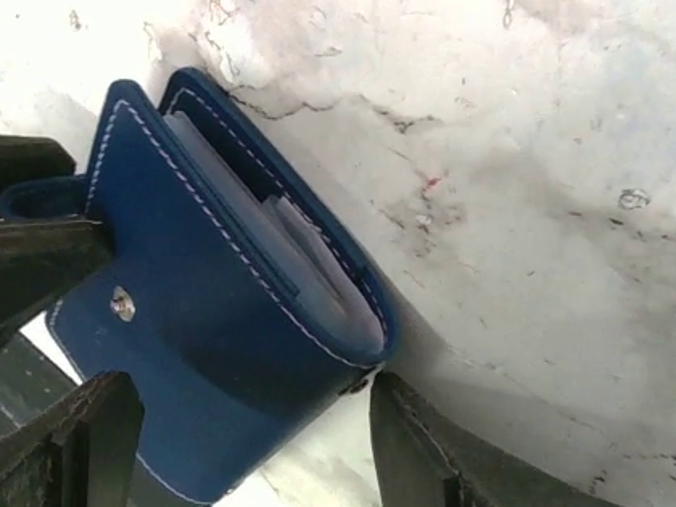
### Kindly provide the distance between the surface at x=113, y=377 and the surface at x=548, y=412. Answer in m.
~0.082 meters

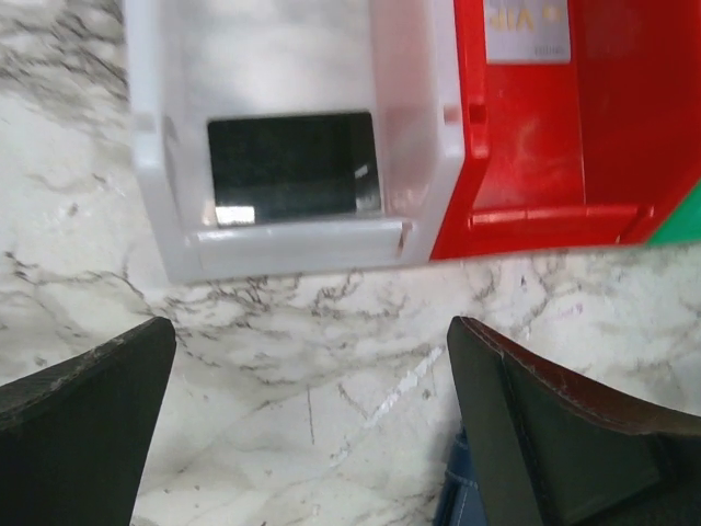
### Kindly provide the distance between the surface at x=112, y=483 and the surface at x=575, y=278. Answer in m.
~0.259 meters

